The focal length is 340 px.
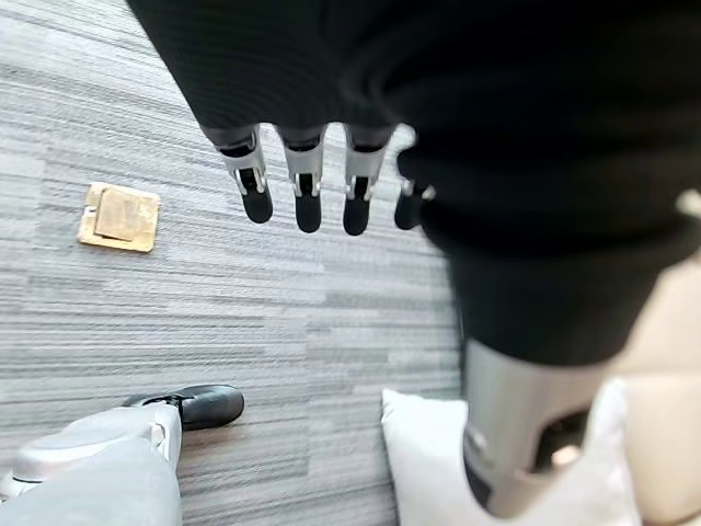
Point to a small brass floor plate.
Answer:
(118, 217)

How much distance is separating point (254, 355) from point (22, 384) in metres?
0.31

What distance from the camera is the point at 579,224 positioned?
0.05 m

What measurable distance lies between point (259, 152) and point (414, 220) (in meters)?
0.07

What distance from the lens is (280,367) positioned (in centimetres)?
63.6

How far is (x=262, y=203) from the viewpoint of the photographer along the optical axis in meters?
0.17

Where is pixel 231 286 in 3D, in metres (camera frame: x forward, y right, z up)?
(0.622, -0.229, -0.008)

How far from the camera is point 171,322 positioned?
22.39 inches

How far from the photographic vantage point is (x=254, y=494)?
575 millimetres

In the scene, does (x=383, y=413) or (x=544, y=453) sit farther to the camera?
(x=383, y=413)

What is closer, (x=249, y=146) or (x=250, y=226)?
(x=249, y=146)

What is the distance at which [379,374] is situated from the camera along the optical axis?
724 millimetres

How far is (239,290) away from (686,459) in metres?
0.77

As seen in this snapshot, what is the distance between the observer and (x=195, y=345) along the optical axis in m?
0.58

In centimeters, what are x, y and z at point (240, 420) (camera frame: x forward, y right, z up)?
(58.8, -20.1, -23.6)

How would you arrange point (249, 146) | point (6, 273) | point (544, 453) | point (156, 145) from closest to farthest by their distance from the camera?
1. point (544, 453)
2. point (249, 146)
3. point (6, 273)
4. point (156, 145)

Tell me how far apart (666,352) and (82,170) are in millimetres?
975

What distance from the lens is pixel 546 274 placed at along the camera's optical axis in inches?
2.03

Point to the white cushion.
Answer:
(439, 461)
